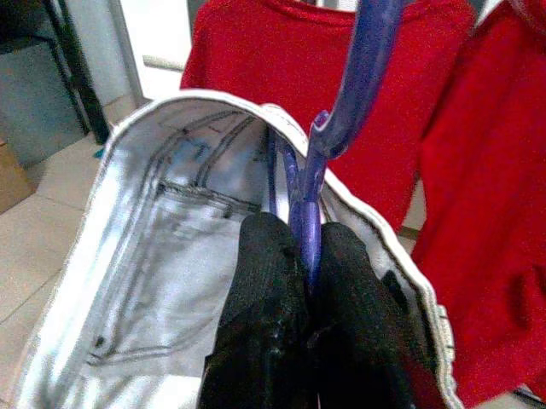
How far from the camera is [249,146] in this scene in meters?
0.147

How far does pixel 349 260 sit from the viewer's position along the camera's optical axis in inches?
2.86

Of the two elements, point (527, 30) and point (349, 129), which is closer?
point (349, 129)

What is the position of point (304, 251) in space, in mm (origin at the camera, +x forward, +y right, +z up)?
(79, 7, -12)

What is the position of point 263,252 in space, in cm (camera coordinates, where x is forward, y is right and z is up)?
(7.3, -0.2, -1.1)

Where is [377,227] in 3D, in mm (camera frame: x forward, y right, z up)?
(94, 28, -7)

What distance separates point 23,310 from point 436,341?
3.936ft

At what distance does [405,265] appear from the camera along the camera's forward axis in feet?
0.291

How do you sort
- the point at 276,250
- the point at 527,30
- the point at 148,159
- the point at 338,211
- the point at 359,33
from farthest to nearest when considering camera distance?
1. the point at 527,30
2. the point at 148,159
3. the point at 338,211
4. the point at 276,250
5. the point at 359,33

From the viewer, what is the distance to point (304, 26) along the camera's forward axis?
0.399 m

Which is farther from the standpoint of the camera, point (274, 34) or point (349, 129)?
point (274, 34)

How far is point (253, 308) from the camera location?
0.197ft

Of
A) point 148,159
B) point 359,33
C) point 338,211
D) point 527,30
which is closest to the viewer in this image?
point 359,33

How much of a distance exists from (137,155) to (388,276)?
0.342 ft

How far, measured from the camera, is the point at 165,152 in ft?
0.465

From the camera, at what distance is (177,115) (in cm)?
12.1

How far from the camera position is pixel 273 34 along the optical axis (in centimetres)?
40.5

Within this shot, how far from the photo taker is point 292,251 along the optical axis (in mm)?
74

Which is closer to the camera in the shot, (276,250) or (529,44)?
(276,250)

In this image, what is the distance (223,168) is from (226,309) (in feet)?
0.333

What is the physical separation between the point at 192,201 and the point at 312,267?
97 mm

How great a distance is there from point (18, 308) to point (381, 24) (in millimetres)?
1241

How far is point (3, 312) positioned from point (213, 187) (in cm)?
114.3
